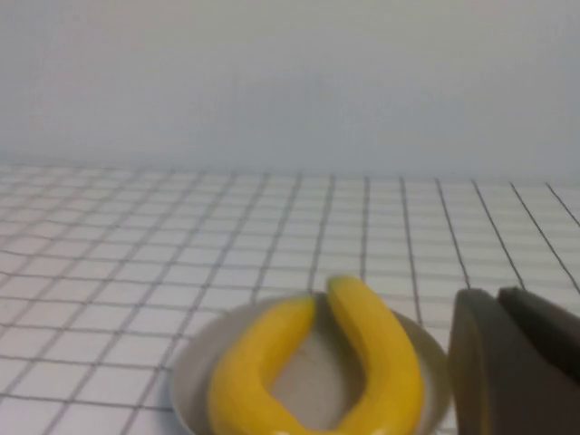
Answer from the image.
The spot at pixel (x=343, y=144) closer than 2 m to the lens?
yes
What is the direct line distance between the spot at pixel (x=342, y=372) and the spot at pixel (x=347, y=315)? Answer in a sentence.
Between the spot at pixel (x=342, y=372) and the spot at pixel (x=347, y=315), the distance is 0.040 m.
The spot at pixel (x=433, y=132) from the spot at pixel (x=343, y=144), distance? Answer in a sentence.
As the crow flies, the spot at pixel (x=433, y=132) to the spot at pixel (x=343, y=144) is 0.119 m.
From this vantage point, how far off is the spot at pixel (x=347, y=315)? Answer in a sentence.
From the lens, the spot at pixel (x=347, y=315) is about 0.405 m away.
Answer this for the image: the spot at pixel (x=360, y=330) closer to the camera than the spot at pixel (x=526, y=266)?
yes
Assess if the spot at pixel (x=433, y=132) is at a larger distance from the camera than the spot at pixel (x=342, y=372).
yes
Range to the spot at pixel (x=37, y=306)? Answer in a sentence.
The spot at pixel (x=37, y=306) is at a depth of 0.483 m.
